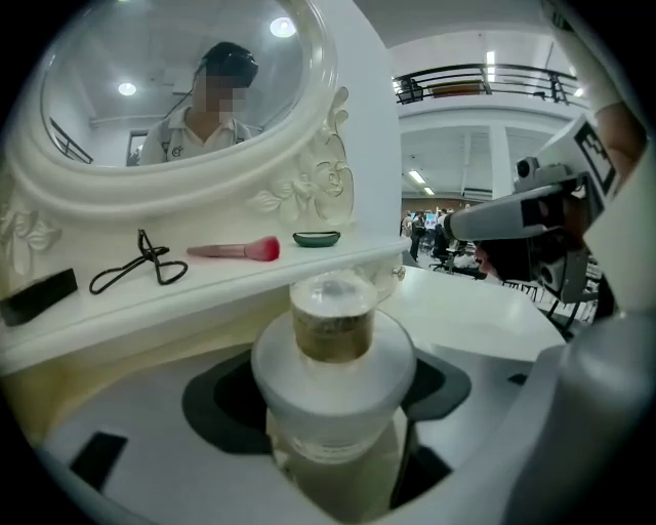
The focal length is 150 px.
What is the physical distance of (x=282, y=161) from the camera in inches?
7.05

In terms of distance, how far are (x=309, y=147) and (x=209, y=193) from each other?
0.544 feet

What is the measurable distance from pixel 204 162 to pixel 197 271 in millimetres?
117

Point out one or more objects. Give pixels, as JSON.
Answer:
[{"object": "small container", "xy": [333, 370]}]

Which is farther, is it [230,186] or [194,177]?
[230,186]

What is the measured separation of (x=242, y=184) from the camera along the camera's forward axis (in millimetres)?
150

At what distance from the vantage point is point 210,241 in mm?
149

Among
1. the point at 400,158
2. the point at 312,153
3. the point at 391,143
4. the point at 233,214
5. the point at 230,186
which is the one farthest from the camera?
the point at 400,158

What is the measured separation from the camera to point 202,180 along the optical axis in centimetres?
11.8

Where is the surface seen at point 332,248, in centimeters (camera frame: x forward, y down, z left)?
(15.7, -1.5, -0.4)

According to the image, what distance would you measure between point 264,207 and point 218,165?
77 mm

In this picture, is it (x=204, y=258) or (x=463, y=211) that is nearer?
(x=463, y=211)

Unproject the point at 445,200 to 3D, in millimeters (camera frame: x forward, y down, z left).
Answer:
(3606, -1775, -3311)

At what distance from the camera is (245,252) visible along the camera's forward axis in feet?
0.37

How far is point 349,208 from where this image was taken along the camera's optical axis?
1.021 feet

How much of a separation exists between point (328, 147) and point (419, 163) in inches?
154.58

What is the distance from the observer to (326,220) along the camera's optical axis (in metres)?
0.27

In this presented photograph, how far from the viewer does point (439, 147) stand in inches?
77.14
